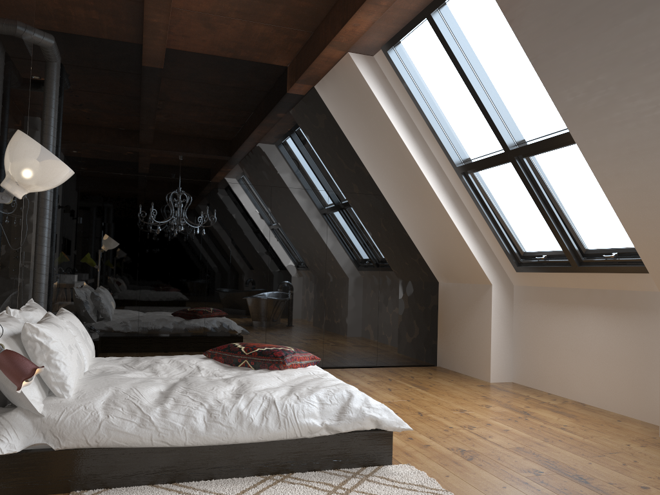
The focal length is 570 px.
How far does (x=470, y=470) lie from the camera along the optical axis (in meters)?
3.13

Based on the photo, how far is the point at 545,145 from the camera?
14.3 feet

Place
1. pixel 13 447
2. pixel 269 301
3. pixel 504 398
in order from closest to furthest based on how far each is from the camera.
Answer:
pixel 13 447 < pixel 504 398 < pixel 269 301

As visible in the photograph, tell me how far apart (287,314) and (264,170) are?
63.3 inches

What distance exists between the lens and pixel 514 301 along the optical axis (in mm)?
5959

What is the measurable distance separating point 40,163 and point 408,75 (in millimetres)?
3875

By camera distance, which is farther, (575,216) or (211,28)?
(211,28)

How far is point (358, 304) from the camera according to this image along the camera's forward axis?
21.6 feet

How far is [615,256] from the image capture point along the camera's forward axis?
4.54 metres

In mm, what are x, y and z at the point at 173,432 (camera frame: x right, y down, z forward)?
(-763, 901, 2778)

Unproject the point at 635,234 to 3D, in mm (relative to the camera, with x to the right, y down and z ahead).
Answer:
(2069, -89, 3867)

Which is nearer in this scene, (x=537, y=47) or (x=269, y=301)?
(x=537, y=47)

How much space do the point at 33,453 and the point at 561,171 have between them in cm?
401

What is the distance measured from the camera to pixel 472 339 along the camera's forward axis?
619 centimetres

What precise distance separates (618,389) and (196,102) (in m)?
4.83

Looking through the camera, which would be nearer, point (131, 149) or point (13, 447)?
point (13, 447)

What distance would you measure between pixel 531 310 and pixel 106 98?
4770mm

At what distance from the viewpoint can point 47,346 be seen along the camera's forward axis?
2.76 meters

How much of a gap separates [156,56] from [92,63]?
2.27 feet

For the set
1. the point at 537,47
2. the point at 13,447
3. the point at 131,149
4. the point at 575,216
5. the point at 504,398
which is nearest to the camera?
the point at 13,447

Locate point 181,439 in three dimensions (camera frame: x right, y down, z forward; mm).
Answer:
(-724, 934, 2785)

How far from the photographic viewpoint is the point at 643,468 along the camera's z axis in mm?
3269

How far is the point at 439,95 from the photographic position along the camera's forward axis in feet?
17.0
